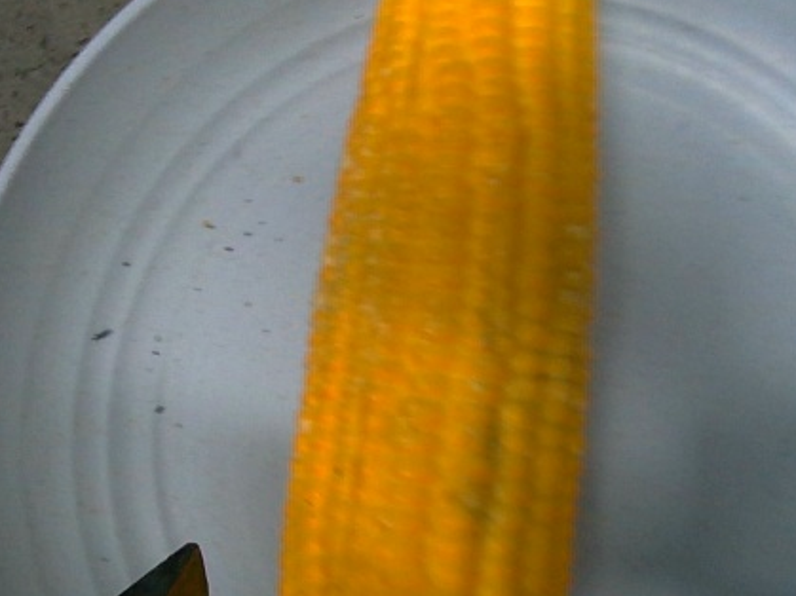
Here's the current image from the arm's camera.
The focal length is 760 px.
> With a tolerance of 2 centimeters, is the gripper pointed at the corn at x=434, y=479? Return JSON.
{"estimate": true}
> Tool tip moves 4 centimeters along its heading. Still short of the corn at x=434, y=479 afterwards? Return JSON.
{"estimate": false}
